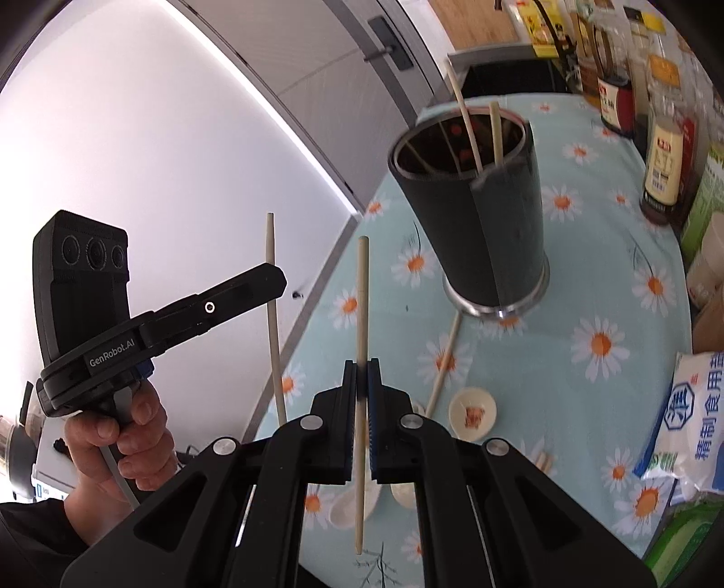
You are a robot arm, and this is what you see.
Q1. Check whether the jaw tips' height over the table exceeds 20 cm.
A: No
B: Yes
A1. A

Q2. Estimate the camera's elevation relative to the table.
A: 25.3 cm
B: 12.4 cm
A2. A

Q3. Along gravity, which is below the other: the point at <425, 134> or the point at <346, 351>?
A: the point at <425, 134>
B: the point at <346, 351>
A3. B

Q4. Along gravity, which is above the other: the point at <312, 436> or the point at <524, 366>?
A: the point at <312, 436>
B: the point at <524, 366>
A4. A

